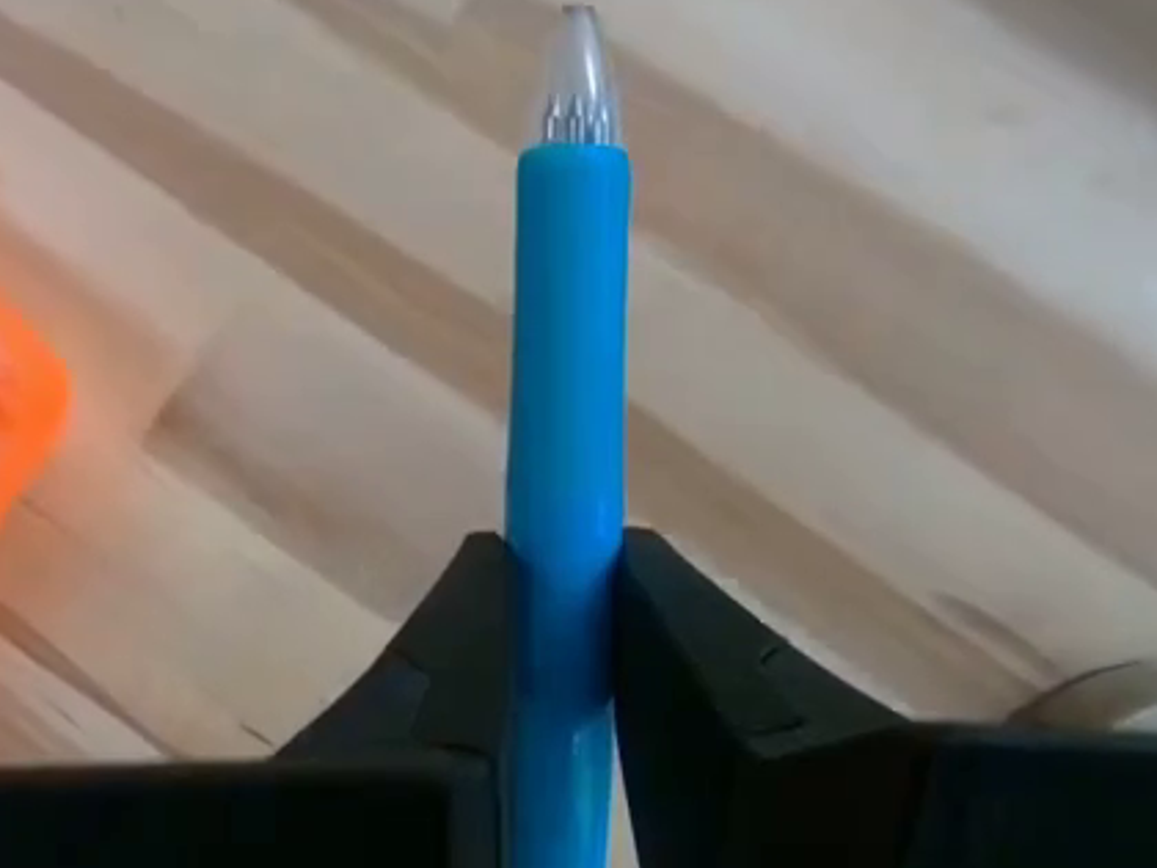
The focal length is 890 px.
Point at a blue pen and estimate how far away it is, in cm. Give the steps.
Location: (571, 265)
Opposite edges: (507, 456), (623, 459)
Size in the image = √((623 - 507)² + (459 - 456)²) = 116 px
True size ≈ 1.3 cm
Depth = focal length × true size / size in the image = 890 × 1.3 / 116 = 10.0 cm
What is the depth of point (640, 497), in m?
0.17
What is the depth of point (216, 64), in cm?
17.3
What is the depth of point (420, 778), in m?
0.03
